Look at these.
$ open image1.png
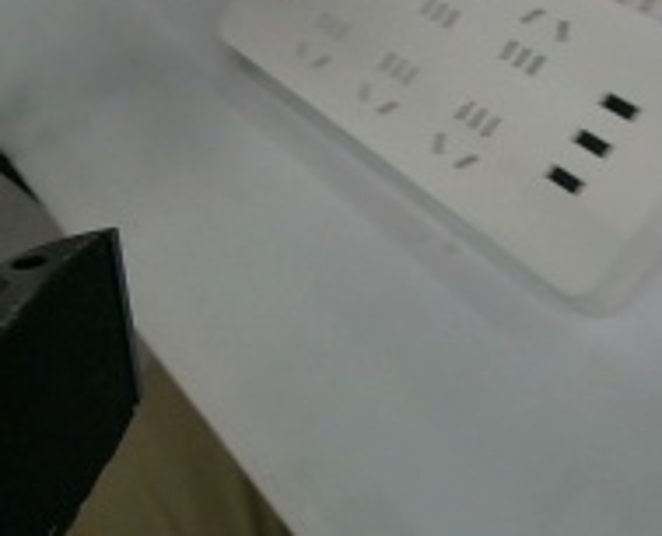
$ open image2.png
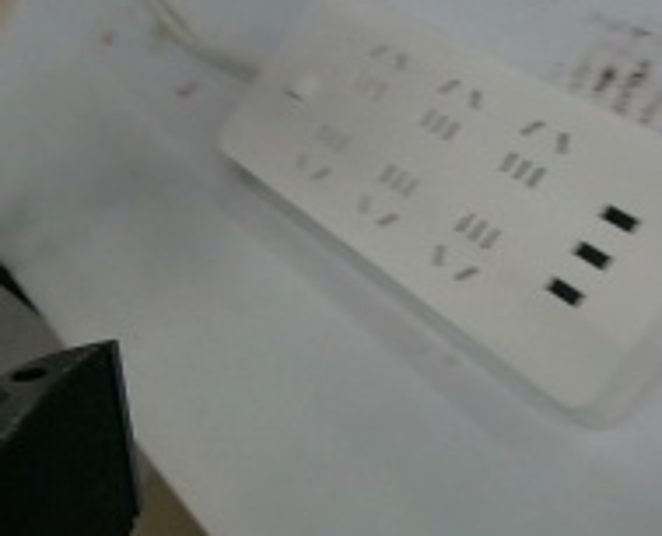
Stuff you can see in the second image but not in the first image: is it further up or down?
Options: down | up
up
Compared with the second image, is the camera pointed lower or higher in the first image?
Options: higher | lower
lower
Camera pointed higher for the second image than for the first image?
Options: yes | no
yes
